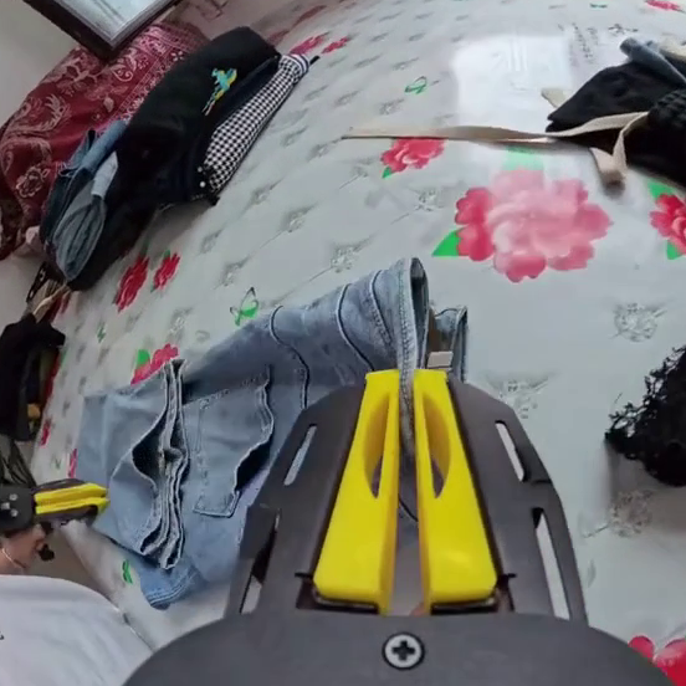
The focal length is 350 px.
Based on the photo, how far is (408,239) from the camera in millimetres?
406

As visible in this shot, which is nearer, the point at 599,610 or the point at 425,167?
the point at 599,610

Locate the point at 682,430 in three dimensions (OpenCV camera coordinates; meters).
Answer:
(0.236, 0.055, 0.164)

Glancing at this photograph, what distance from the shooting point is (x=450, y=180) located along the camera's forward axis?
410 mm

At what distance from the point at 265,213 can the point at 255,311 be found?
0.202 metres

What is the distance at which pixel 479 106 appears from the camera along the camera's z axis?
44.2 cm

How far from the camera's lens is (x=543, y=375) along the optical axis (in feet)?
0.900

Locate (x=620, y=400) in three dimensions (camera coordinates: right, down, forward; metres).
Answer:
(0.232, 0.044, 0.231)

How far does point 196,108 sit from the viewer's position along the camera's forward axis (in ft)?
2.003

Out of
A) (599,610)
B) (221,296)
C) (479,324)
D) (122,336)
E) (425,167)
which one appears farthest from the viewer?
(122,336)

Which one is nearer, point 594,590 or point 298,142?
point 594,590

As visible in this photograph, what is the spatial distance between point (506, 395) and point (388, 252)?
0.724 feet

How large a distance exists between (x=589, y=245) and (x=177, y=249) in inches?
30.05

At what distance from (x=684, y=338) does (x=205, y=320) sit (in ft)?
2.062

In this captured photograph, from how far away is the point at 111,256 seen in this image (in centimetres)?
96.0

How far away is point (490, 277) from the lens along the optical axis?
1.098 feet

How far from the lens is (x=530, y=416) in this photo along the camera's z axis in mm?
267

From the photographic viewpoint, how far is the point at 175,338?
1.940 feet

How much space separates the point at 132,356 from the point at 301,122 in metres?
0.598

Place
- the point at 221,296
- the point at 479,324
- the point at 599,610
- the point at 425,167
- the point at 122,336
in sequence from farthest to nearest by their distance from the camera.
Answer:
the point at 122,336, the point at 221,296, the point at 425,167, the point at 479,324, the point at 599,610

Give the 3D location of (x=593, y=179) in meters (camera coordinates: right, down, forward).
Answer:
(0.278, -0.197, 0.314)

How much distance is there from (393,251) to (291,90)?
691 millimetres

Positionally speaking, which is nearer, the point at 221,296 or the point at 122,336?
the point at 221,296
